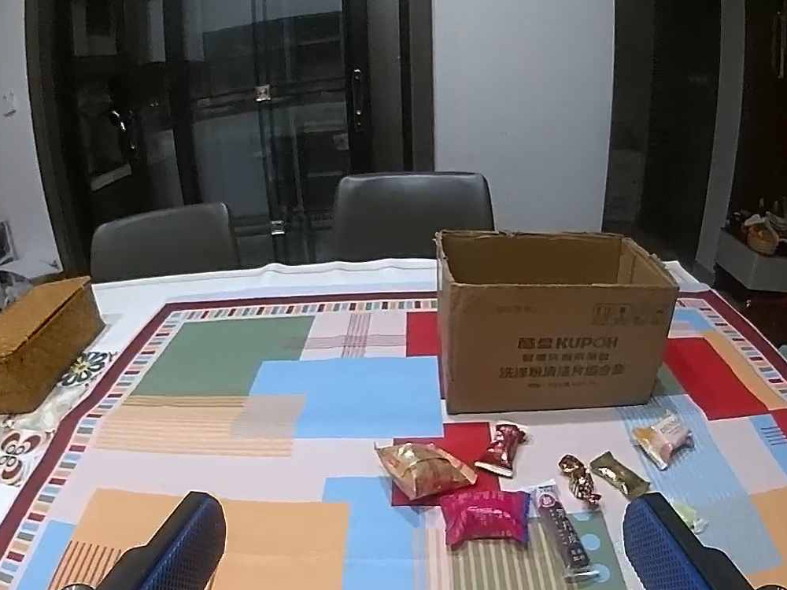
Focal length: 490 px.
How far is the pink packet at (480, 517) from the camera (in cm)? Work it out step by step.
Physical span ~ 6.7 cm
Endpoints: (444, 520), (528, 515)
Span in pixels = sqrt((528 - 444)**2 + (520 - 515)**2) = 84 px
Depth = focal length * physical span / span in pixels = 490 * 6.7 / 84 = 39.1 cm
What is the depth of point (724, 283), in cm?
238.3
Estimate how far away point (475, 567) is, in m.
0.347
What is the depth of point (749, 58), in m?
1.759
